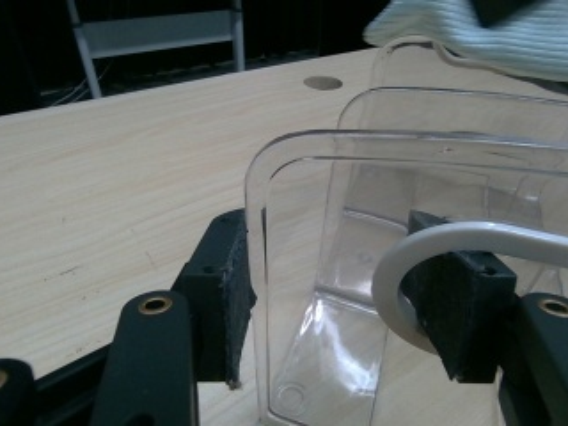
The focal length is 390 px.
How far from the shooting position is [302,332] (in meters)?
0.202

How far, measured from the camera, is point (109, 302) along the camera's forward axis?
0.220 meters

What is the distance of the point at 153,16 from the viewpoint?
5.911ft

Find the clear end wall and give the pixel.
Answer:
[320, 176]

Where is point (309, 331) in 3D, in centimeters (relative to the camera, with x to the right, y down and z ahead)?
(1.4, 6.2, 20.3)

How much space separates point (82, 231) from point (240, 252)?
0.731 feet

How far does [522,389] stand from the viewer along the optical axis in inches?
2.60

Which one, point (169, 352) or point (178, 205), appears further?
point (178, 205)

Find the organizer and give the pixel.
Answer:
(437,189)

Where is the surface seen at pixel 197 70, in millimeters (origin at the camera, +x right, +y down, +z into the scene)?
(-505, -841, 2282)

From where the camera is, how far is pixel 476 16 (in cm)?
17.5

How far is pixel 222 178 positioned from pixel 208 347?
0.822ft

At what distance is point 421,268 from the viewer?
3.64 inches

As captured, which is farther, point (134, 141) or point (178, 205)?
point (134, 141)

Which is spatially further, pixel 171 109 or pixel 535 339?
pixel 171 109

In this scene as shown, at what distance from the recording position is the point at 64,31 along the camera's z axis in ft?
6.235

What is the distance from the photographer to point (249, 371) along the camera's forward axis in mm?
189

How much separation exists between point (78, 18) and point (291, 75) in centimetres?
157.5

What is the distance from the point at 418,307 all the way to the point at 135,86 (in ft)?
7.309
